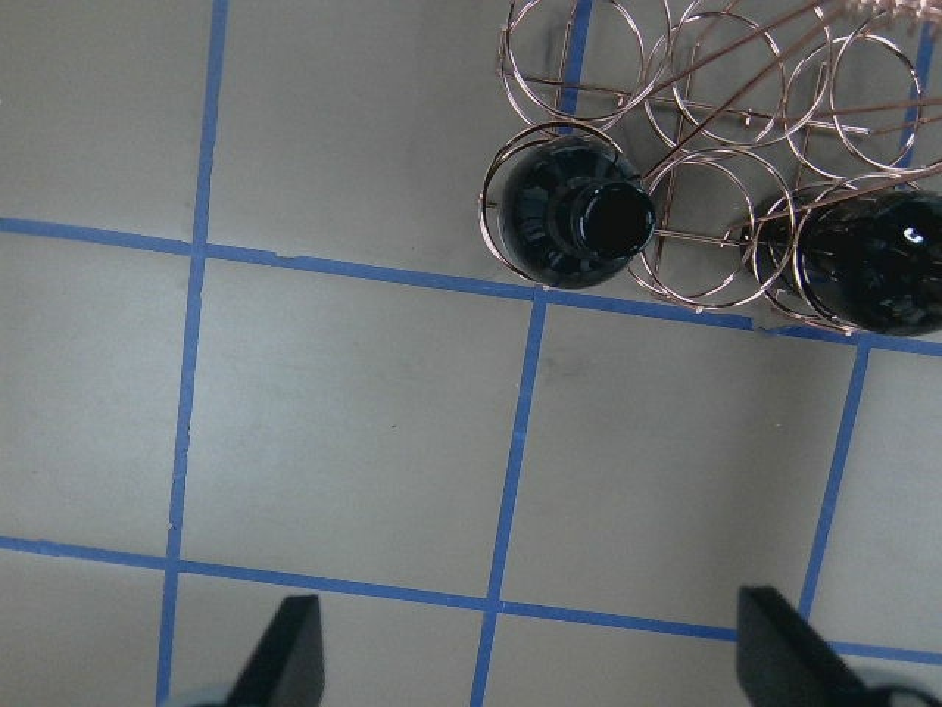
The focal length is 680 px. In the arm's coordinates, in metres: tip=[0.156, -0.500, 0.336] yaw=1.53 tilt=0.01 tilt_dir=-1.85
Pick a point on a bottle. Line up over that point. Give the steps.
Bottle: pixel (577, 212)
Going straight down, the gripper lands at: (494, 390)
Gap right in the picture ≈ 0.024 m
Gap up in the picture ≈ 0.099 m
Picture right, in the arm's axes = (cos(yaw), sin(yaw)) = (cos(1.53), sin(1.53)) = (0.041, 0.999)
Picture up, in the arm's axes = (-sin(yaw), cos(yaw)) = (-0.999, 0.041)
Move = gap right × picture right + gap up × picture up = 0.024 × (0.041, 0.999) + 0.099 × (-0.999, 0.041) = (-0.098, 0.028) m
Goal = tip + move = (0.156, -0.500) + (-0.098, 0.028) = (0.058, -0.472) m
Length of the move = √((-0.098)² + 0.028²) = 0.102 m
Lined up already (within 0.02 m)? 0.102 ≥ 0.02, so no
